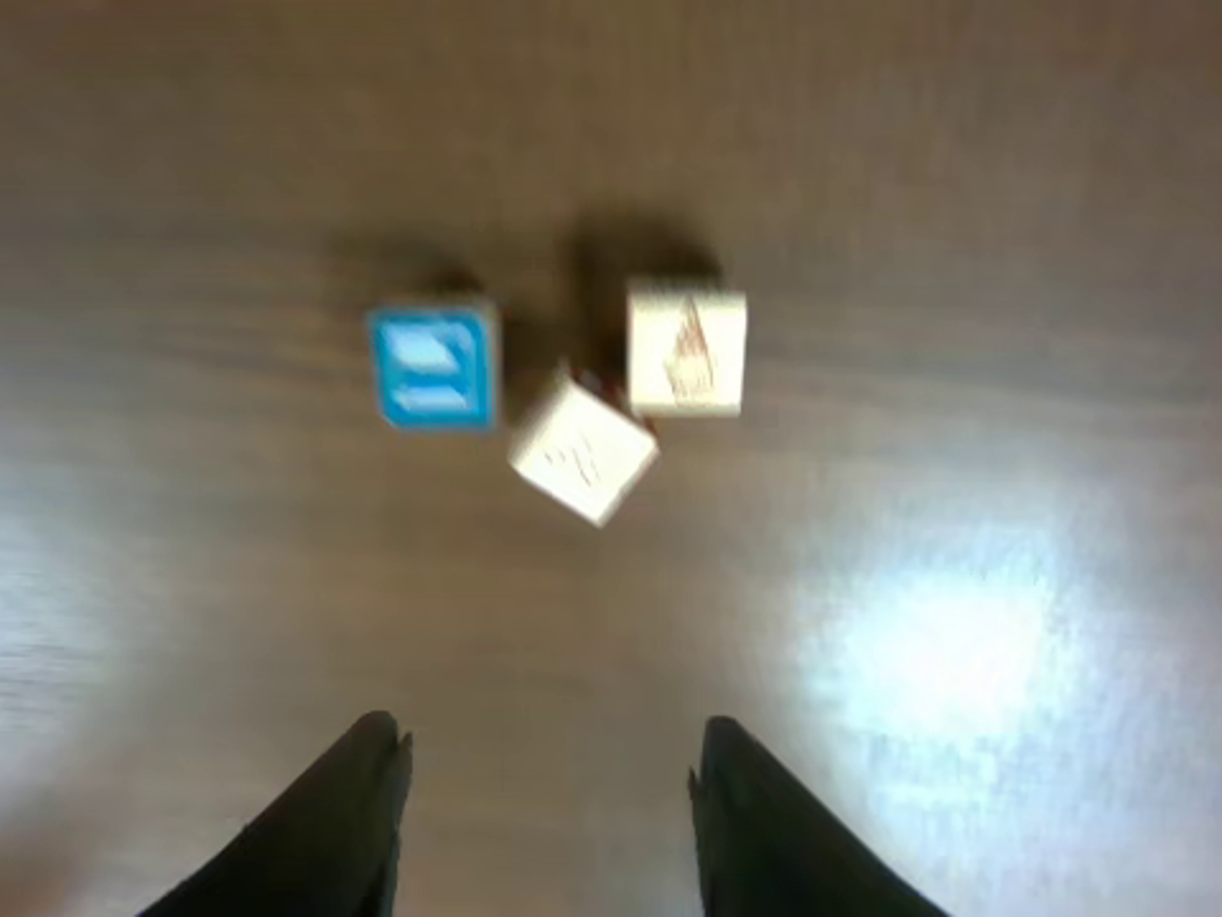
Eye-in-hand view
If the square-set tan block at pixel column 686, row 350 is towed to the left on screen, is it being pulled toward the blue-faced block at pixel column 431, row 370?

yes

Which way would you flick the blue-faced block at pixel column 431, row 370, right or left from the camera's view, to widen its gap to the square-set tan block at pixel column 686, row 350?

left

